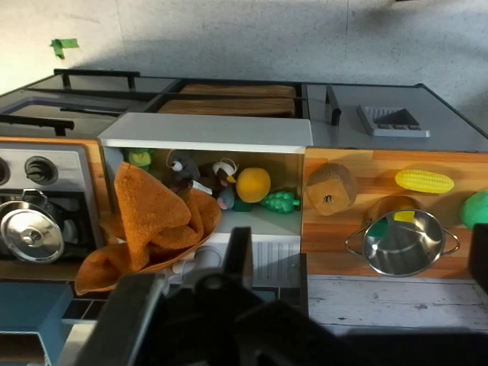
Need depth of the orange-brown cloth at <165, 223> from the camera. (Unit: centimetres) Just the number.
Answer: 58.6
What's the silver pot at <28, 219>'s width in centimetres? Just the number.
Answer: 10.0
